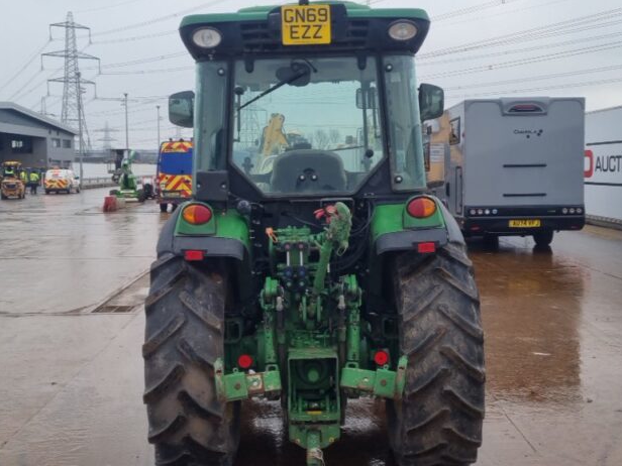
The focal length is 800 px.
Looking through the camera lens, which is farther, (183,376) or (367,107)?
(367,107)

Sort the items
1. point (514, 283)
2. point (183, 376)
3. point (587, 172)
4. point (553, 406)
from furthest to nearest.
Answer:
point (587, 172) > point (514, 283) > point (553, 406) > point (183, 376)

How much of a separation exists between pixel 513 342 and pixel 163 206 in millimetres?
23802

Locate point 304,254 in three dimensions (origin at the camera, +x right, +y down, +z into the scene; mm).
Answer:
(-37, 121, 4457)

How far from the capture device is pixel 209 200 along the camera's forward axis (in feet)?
15.2

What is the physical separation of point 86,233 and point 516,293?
13878 mm

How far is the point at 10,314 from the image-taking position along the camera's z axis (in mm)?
10278

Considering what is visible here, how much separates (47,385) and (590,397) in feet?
14.9

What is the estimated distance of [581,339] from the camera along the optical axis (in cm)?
838

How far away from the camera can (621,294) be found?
36.5 ft

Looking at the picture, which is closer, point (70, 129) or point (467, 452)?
point (467, 452)

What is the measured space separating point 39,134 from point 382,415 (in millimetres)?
69652

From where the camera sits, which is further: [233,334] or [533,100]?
[533,100]

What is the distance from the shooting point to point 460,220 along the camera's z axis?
640 inches

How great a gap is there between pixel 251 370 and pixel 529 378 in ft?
10.6

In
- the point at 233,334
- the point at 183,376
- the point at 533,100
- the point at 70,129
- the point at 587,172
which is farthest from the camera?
the point at 70,129

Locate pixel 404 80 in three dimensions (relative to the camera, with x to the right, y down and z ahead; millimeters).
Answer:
(574, -941, 4912)

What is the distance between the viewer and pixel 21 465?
503cm

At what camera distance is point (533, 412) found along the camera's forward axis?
5.96m

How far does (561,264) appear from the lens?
14314 millimetres

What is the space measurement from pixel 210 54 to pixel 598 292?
8.17 m

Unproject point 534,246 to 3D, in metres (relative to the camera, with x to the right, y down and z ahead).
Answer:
(4.78, 0.29, 17.09)

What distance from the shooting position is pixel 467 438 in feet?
13.7
